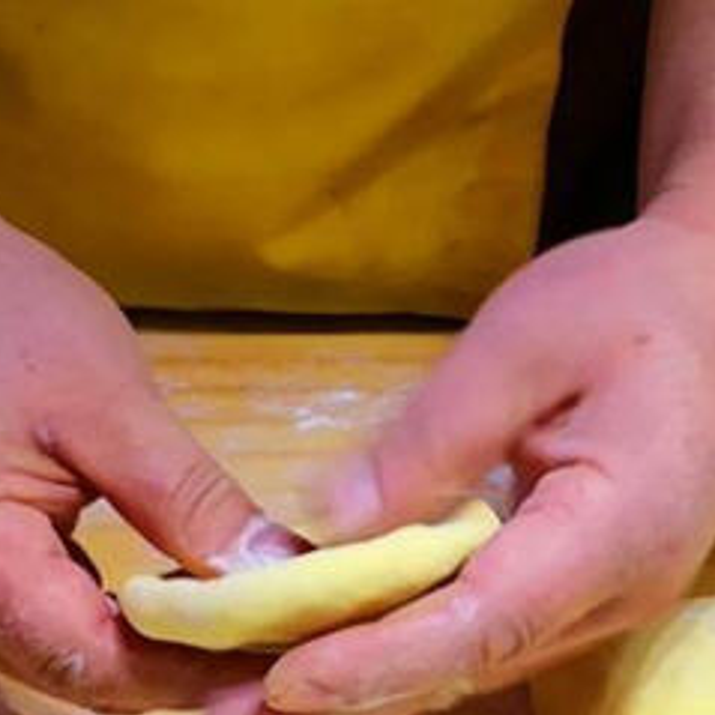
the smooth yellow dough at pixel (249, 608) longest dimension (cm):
13.0
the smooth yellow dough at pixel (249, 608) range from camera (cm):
73.6
